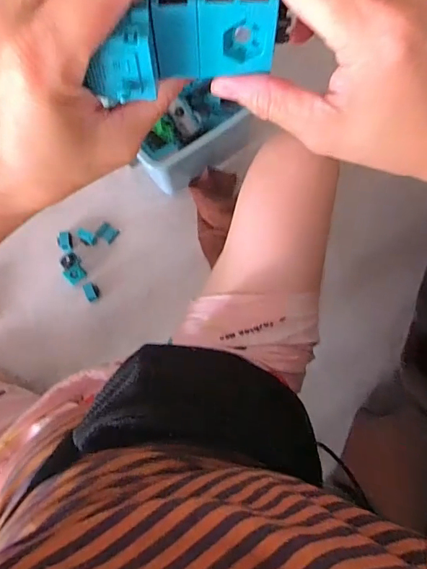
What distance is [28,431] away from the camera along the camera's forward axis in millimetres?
446

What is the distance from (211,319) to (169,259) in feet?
1.341

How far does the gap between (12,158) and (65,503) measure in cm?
26.6

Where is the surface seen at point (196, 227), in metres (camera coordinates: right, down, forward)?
(-0.034, -0.115, 0.874)

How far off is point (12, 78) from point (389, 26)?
13.2 centimetres

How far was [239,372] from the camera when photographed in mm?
459

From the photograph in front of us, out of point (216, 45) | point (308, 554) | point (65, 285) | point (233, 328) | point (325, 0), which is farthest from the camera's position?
point (65, 285)

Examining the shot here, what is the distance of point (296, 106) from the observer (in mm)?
190

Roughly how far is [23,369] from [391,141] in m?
0.775

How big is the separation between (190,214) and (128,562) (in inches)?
27.49

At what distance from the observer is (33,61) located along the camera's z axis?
147 mm

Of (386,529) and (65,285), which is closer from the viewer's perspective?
(386,529)

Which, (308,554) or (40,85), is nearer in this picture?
(40,85)

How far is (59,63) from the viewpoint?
15.0 cm

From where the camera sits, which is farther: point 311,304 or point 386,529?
point 311,304

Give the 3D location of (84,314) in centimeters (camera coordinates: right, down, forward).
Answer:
(-24.8, 5.8, 83.0)

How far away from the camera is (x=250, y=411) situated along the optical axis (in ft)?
1.478

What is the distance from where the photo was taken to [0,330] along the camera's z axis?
0.823 metres

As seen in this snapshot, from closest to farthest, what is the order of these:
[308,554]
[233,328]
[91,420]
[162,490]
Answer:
[308,554]
[162,490]
[91,420]
[233,328]

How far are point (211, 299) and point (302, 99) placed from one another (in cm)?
32.4

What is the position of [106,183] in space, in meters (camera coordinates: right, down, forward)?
(-0.224, -0.212, 0.897)

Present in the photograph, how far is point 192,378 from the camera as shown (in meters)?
0.444

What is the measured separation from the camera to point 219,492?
0.295 m
